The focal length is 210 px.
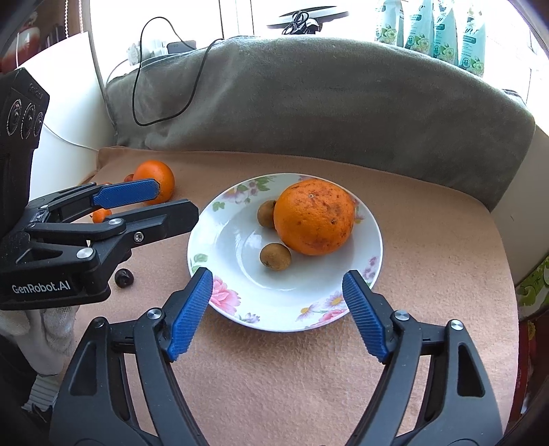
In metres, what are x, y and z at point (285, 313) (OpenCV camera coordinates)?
(0.008, 0.071, 0.145)

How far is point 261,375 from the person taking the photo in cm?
12.6

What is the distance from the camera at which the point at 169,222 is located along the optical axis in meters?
0.10

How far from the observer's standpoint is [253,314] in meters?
0.14

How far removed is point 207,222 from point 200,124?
168mm

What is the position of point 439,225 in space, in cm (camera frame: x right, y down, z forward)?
(20.1, 1.1, 20.3)

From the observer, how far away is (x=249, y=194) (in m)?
0.24

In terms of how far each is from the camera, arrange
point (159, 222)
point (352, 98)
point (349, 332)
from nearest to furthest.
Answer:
1. point (159, 222)
2. point (349, 332)
3. point (352, 98)

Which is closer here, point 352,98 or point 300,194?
point 300,194

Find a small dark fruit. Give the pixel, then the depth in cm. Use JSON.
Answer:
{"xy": [123, 277], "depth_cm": 17.9}

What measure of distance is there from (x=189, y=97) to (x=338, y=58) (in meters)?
0.20

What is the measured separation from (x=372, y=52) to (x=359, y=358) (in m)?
0.29

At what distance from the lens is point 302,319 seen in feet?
0.45

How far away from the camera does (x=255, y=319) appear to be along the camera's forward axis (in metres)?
0.14

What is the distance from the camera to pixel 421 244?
0.632ft

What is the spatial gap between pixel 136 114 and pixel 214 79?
219 millimetres

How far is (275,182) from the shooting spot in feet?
0.81

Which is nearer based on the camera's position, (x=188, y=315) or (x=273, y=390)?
(x=188, y=315)
